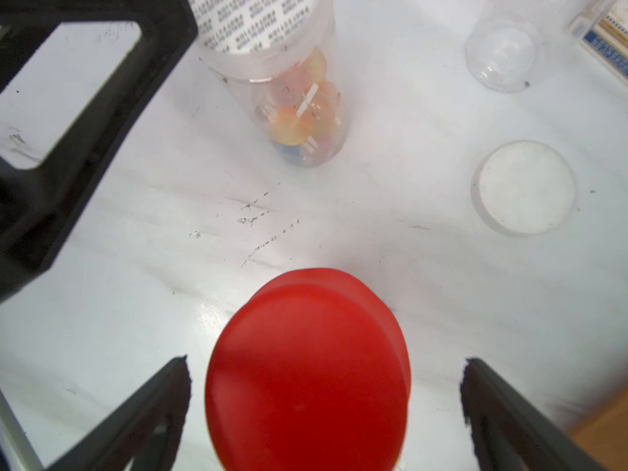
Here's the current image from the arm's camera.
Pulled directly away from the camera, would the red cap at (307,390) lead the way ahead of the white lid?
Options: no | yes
no

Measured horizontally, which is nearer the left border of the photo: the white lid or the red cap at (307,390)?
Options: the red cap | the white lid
the red cap

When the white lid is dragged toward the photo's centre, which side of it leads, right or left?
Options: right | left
left

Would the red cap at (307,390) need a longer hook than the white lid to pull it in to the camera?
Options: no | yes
no

